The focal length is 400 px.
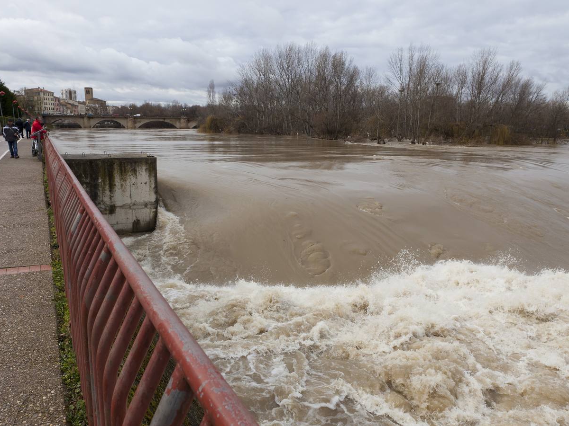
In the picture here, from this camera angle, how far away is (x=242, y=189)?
11838 millimetres

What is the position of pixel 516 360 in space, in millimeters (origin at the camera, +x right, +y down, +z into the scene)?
(2902, 1852, 4936)

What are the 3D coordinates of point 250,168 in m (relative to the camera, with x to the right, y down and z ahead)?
(-1.41, -1.86, 16.41)

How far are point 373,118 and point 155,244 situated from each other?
1490 inches

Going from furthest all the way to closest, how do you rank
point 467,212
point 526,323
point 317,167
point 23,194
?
point 317,167 > point 467,212 > point 23,194 > point 526,323

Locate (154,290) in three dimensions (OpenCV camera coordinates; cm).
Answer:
(-46, 27, 139)

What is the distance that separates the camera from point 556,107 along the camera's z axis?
5387 cm

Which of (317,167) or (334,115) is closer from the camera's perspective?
(317,167)

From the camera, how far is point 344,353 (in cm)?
508

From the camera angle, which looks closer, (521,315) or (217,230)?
(521,315)

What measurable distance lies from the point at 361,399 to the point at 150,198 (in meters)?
7.03

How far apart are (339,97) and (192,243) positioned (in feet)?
138

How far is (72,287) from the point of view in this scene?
278 centimetres

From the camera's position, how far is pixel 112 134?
5373 centimetres

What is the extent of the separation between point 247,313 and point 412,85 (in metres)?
43.6

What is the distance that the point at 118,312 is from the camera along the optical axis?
1596 mm

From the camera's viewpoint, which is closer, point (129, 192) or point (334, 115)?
point (129, 192)

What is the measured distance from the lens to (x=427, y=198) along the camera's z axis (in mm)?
11297

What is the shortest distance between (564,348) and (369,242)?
3.95 meters

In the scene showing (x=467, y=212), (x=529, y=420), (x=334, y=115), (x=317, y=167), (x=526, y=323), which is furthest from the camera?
(x=334, y=115)

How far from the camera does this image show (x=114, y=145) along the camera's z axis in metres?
28.4

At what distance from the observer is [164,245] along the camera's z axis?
864cm

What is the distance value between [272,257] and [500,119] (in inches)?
1843
